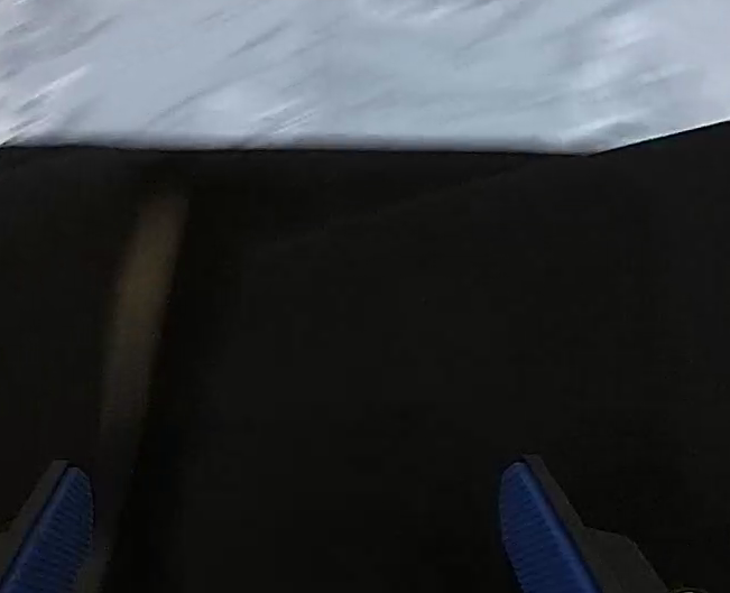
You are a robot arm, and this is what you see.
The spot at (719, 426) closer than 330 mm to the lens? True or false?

True

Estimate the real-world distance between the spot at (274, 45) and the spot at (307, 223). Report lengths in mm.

119

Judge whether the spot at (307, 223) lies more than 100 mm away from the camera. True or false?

True

